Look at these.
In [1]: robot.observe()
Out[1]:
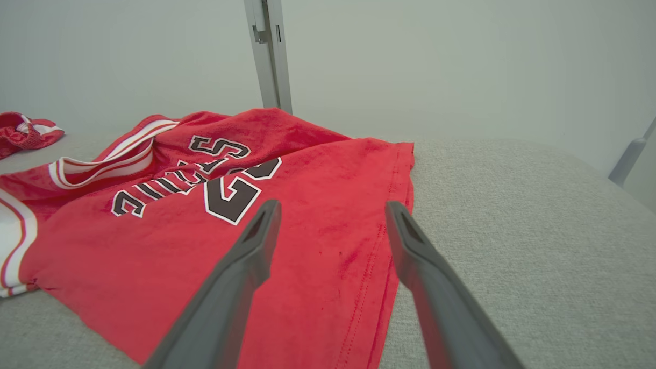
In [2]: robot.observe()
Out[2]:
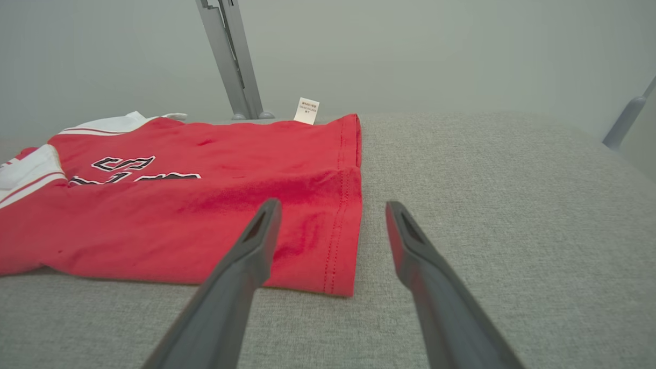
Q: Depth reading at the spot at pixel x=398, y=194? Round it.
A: 23 cm
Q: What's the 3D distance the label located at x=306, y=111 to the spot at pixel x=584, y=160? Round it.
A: 31 cm
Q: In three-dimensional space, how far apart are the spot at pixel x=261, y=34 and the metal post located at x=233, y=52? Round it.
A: 8 cm
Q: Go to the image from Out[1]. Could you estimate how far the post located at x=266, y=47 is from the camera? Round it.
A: 63 cm
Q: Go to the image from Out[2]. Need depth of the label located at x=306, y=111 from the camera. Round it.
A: 34 cm
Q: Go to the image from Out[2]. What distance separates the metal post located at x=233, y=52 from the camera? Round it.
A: 58 cm
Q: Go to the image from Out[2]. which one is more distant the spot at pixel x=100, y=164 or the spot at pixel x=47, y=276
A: the spot at pixel x=100, y=164
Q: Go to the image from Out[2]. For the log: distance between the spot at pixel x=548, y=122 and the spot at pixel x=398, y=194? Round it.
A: 27 cm
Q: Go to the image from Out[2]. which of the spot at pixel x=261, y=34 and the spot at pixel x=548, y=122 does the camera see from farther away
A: the spot at pixel x=261, y=34
